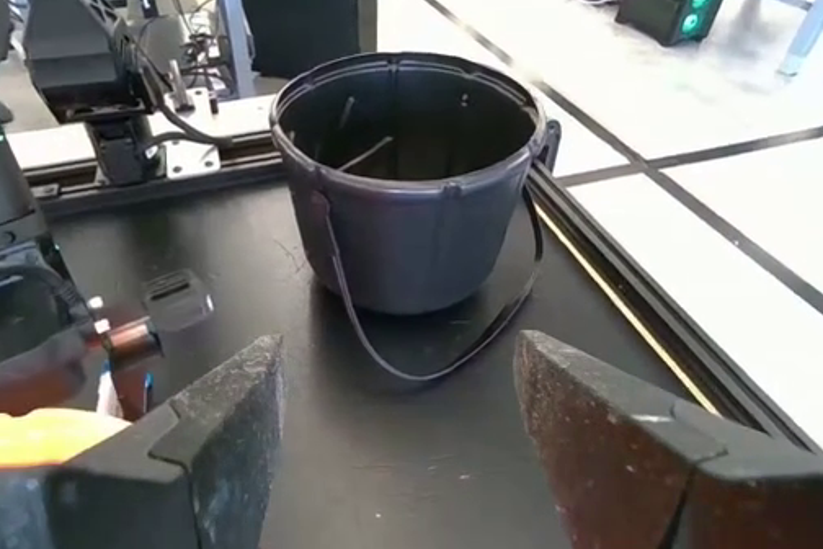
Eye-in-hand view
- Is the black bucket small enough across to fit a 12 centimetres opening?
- No.
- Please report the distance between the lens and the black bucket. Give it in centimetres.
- I'd say 42.6 centimetres.
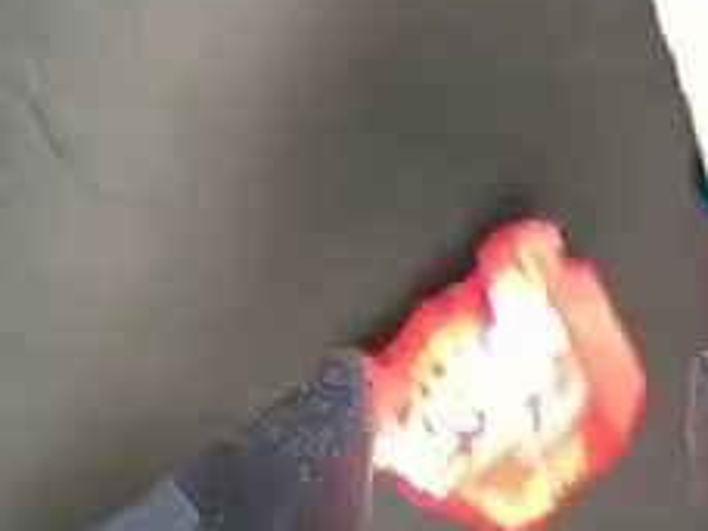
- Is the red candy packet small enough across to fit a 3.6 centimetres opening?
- No.
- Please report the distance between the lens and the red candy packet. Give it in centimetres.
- I'd say 22.3 centimetres.
